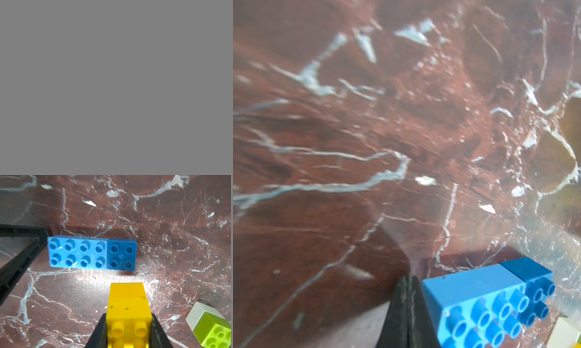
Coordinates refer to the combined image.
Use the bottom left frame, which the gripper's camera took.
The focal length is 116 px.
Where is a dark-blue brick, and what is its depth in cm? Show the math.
Location: (121, 254)
Edge pixels: (120, 270), (122, 239)
Apparent size = √((122 - 120)² + (270 - 239)²) = 31 px
Real size ≈ 3.3 cm
Depth = focal length · real size / apparent size = 116 · 3.3 / 31 = 12.3 cm
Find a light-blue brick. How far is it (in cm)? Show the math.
Location: (77, 252)
Edge pixels: (48, 250), (107, 254)
Apparent size = √((107 - 48)² + (254 - 250)²) = 59 px
Real size ≈ 6.4 cm
Depth = focal length · real size / apparent size = 116 · 6.4 / 59 = 12.6 cm
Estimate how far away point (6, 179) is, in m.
0.127
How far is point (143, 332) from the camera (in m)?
0.080
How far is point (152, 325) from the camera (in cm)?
7.9
